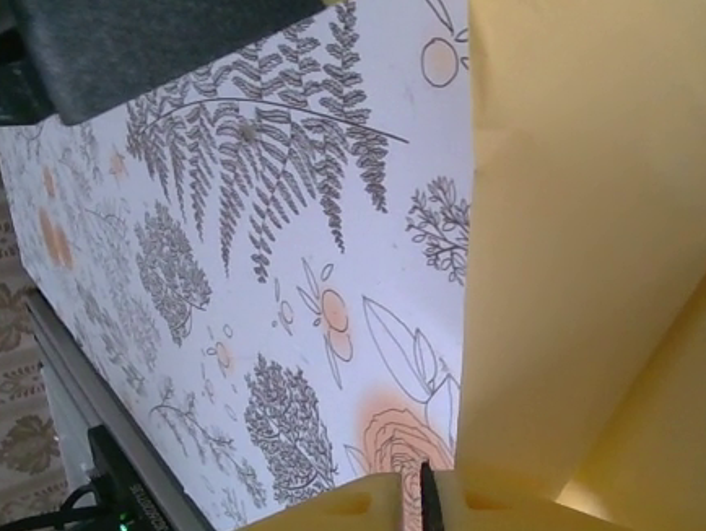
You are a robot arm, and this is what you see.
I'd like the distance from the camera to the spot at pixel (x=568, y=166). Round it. 8 cm
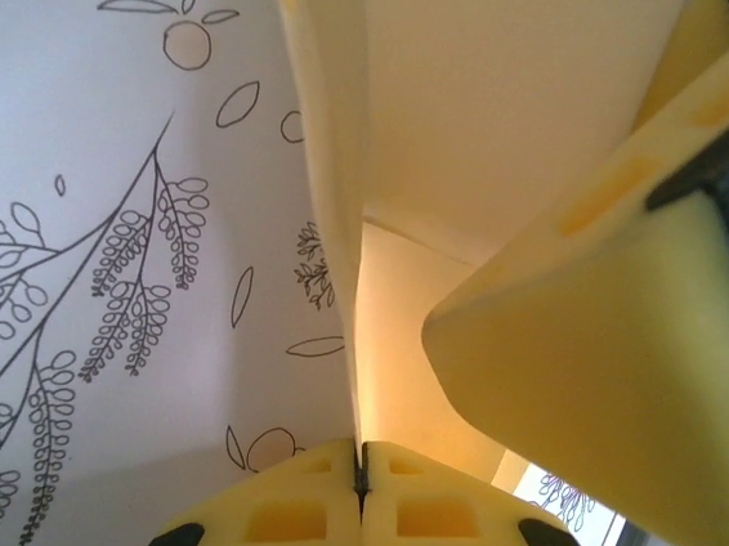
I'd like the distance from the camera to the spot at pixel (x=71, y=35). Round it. 8 cm
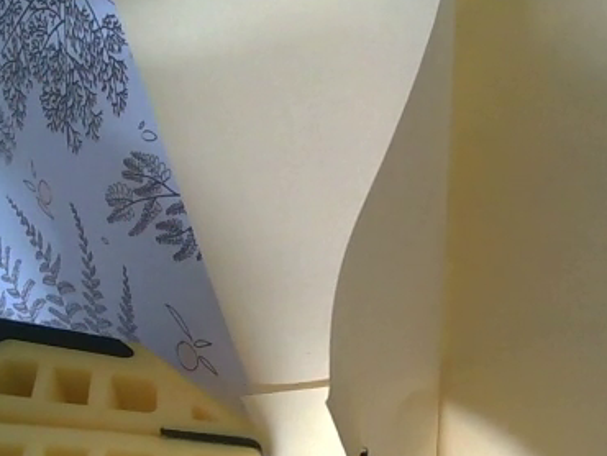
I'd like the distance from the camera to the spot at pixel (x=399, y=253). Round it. 10 cm
